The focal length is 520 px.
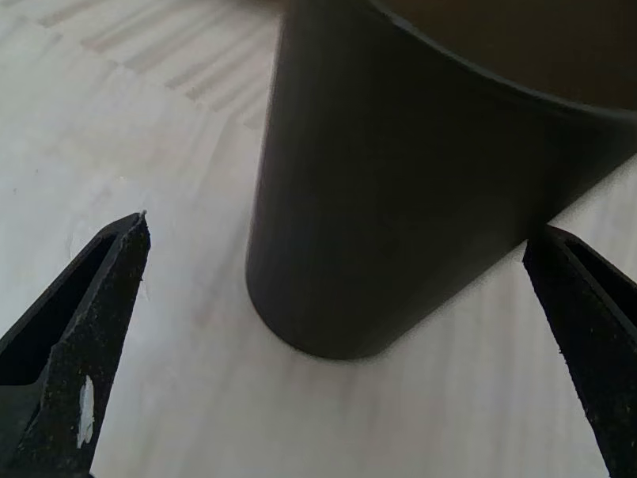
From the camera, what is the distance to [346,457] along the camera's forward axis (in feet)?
0.52

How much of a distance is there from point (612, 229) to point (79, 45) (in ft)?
0.87

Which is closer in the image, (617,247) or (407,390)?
(407,390)

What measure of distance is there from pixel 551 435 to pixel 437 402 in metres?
0.04

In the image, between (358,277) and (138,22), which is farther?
(138,22)

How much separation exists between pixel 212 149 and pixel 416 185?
0.14 m

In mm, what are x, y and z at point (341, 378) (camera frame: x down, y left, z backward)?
(47, -7, -173)

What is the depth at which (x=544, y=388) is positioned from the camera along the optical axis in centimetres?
19.2

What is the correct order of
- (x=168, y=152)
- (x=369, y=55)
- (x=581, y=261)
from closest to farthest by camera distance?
1. (x=369, y=55)
2. (x=581, y=261)
3. (x=168, y=152)

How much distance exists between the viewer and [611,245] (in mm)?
245

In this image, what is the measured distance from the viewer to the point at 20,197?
0.595 feet

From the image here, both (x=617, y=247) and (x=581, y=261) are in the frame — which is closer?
(x=581, y=261)

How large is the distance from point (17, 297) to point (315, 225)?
104 millimetres

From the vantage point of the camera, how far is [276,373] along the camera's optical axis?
16.8 centimetres

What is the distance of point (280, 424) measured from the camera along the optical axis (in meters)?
0.16

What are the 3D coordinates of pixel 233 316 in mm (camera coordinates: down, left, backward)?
(27, 30, -176)

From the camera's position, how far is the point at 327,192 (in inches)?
4.50

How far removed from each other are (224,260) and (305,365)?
0.157 ft

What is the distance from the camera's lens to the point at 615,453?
93mm

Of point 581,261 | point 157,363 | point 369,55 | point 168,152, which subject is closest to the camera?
point 369,55

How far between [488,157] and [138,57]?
200 millimetres

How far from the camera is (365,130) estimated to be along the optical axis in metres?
0.10

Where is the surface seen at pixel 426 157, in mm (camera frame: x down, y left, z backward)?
(-15, -19, -95)
